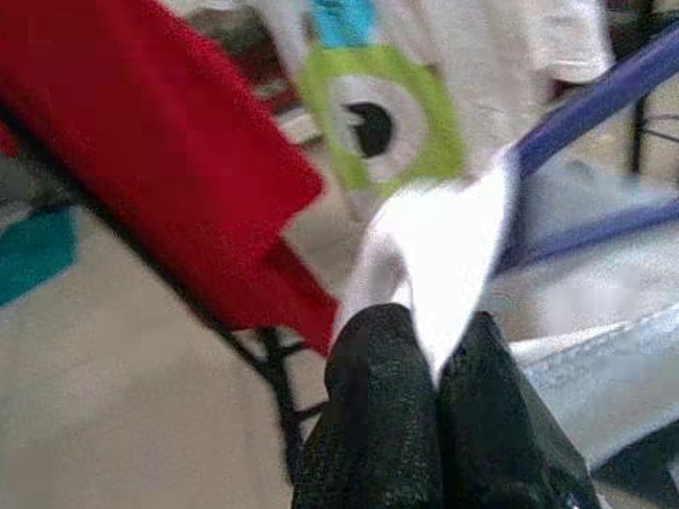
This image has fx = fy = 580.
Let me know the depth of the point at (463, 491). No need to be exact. 6 centimetres.
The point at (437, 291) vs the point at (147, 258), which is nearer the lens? The point at (437, 291).
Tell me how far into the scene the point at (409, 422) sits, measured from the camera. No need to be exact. 6 centimetres.
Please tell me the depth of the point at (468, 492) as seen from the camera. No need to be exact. 6 centimetres.
